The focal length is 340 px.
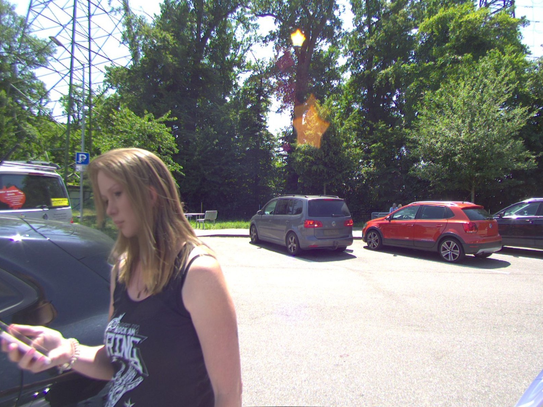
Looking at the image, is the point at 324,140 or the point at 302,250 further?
the point at 324,140

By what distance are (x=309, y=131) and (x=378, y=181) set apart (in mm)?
8478

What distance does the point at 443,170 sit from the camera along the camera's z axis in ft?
57.0

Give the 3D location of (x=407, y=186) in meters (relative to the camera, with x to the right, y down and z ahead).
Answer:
(9.67, -1.19, 23.38)

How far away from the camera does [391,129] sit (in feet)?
83.5

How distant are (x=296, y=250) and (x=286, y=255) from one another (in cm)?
29

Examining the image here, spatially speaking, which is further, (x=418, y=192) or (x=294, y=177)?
(x=294, y=177)

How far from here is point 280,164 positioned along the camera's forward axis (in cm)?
3099

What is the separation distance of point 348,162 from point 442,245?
973 cm

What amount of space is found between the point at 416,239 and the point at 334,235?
2238 mm

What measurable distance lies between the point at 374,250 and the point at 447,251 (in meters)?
2.11

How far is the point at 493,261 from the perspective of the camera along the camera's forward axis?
8051 millimetres

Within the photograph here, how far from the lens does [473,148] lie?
53.8ft

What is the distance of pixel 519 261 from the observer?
26.1 ft

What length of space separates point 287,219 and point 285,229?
316mm

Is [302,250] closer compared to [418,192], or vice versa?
[302,250]

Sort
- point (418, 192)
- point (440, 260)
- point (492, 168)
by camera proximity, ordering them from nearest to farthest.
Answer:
point (440, 260), point (492, 168), point (418, 192)

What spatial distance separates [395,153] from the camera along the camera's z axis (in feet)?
82.2

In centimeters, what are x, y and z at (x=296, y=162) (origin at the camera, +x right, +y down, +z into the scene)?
(150, -225, 1901)

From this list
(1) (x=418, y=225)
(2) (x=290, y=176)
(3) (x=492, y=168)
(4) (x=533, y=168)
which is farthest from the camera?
(2) (x=290, y=176)

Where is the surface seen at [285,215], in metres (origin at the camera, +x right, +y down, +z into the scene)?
(0.43, 0.34, 9.63)

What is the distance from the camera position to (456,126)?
17.0 meters

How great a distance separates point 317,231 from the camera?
8.70 m
